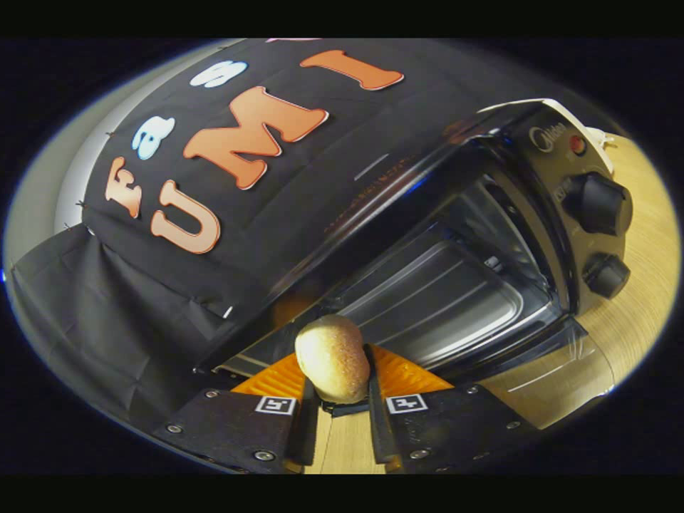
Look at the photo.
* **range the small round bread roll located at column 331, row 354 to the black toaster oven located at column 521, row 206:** 0.137 m
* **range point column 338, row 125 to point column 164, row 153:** 0.619 m
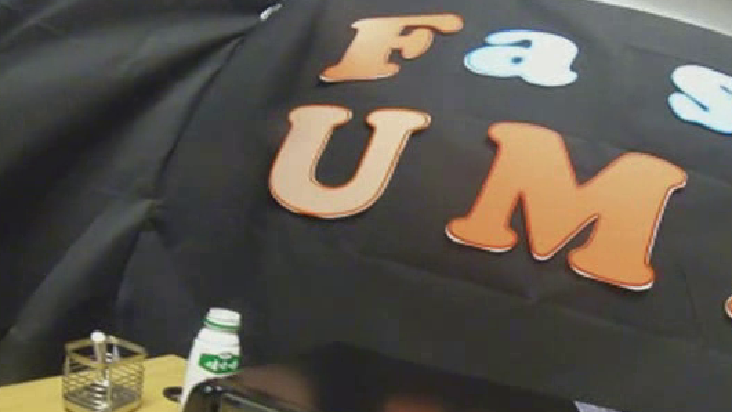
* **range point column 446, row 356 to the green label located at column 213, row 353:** 0.445 m
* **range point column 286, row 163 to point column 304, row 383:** 0.719 m
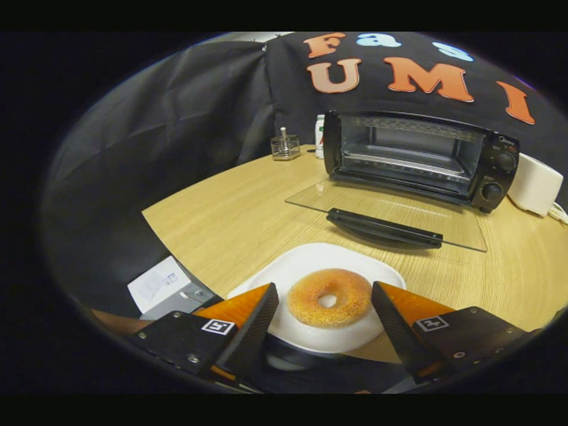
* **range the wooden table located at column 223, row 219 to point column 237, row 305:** 0.307 m
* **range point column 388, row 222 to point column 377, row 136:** 0.426 m
